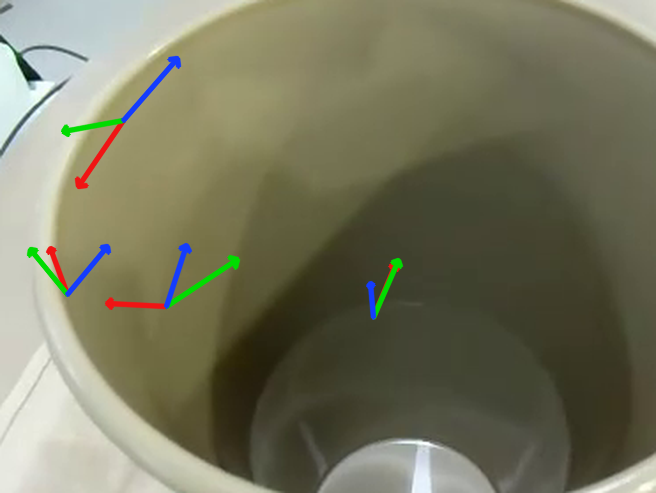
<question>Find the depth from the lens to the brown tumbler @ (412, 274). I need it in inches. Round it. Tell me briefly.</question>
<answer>Approximately 6 inches.</answer>
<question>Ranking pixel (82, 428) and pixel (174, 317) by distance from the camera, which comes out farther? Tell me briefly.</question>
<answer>Farther: pixel (82, 428)</answer>
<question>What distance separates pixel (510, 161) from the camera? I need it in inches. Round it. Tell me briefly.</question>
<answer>That's 5 inches.</answer>
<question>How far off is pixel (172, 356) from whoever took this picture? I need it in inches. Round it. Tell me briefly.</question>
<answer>About 5 inches from the camera.</answer>
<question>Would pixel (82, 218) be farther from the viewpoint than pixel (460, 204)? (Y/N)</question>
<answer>N</answer>
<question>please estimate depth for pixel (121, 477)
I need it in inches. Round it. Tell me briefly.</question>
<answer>About 8 inches from the camera.</answer>
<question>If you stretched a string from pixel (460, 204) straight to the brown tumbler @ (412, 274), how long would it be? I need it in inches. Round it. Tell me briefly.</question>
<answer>I'd say 1 inch.</answer>
